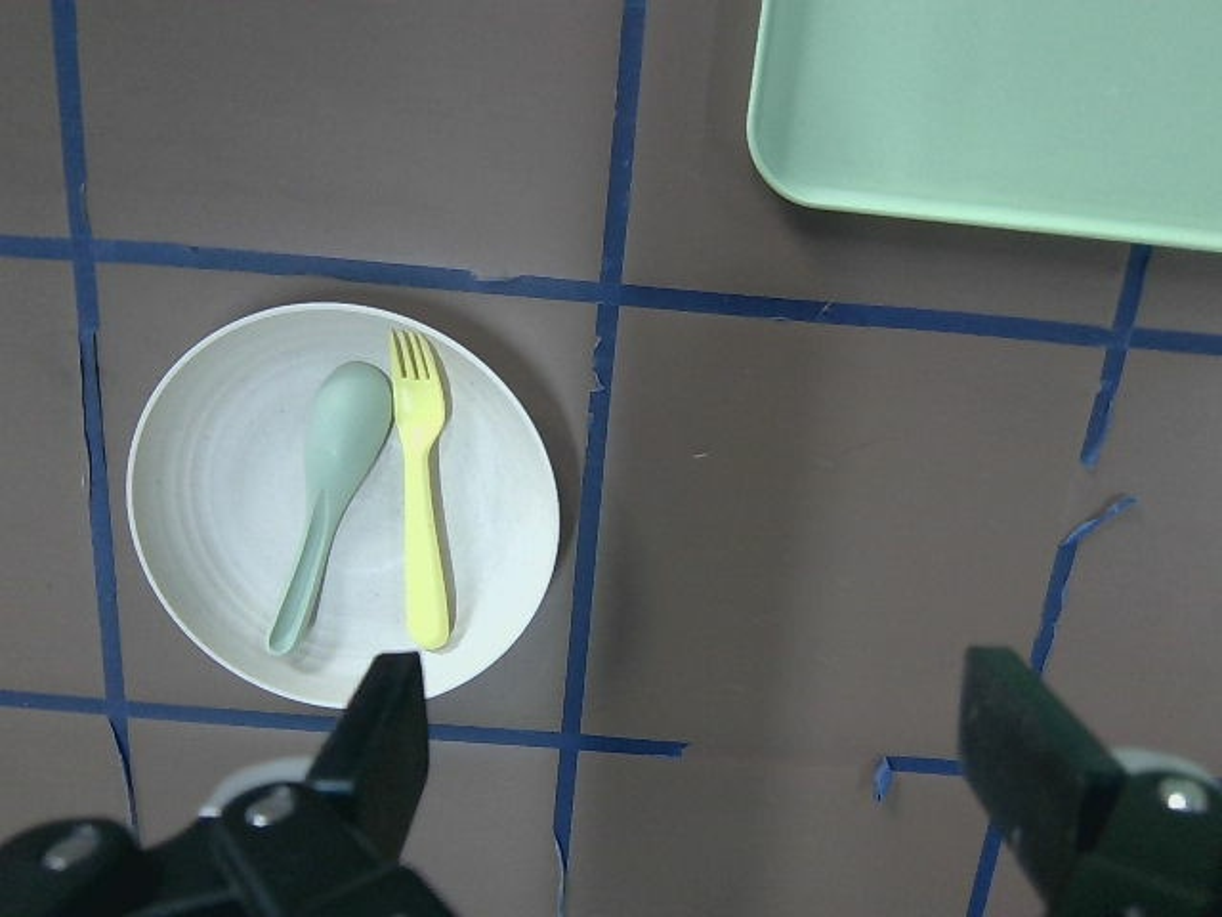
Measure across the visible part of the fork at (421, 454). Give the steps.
Actual size ≈ 15.5 cm
Edge pixels: (415, 333), (433, 648)
Size in the image = sqrt((433 - 415)^2 + (648 - 333)^2) = 316 px
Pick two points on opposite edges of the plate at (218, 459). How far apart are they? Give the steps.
Actual size ≈ 19.8 cm
Edge pixels: (130, 528), (554, 477)
Size in the image = sqrt((554 - 130)^2 + (528 - 477)^2) = 427 px
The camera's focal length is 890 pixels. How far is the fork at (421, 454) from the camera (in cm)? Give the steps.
Distance from the camera = focal length * actual size / size in the image = 890 * 15.5 / 316 = 43.7 cm
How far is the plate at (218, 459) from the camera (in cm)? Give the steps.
Distance from the camera = focal length * actual size / size in the image = 890 * 19.8 / 427 = 41.3 cm
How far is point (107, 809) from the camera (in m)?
0.484
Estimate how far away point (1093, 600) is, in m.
0.453
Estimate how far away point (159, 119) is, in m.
0.386
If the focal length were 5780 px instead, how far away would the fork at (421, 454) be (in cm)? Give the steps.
Distance from the camera = focal length * actual size / size in the image = 5780 * 15.5 / 316 = 283.5 cm
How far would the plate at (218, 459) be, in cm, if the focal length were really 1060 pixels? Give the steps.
Distance from the camera = focal length * actual size / size in the image = 1060 * 19.8 / 427 = 49.2 cm
